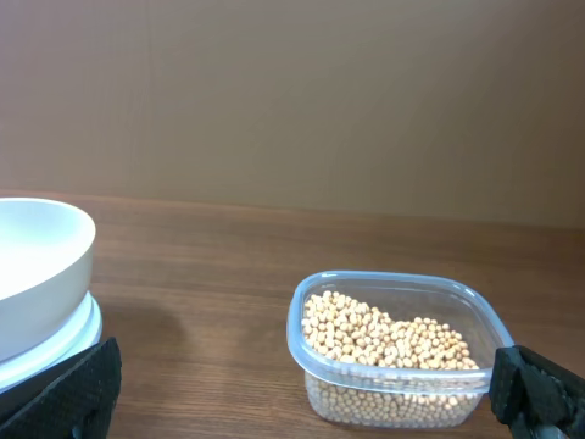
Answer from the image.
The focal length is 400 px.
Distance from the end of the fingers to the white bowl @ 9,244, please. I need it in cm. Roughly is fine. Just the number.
37
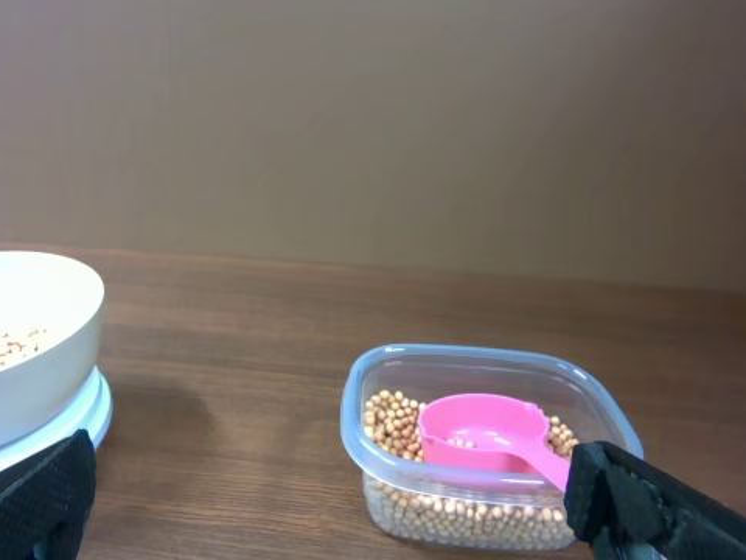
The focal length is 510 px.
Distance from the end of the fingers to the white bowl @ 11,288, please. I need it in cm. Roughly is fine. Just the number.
37
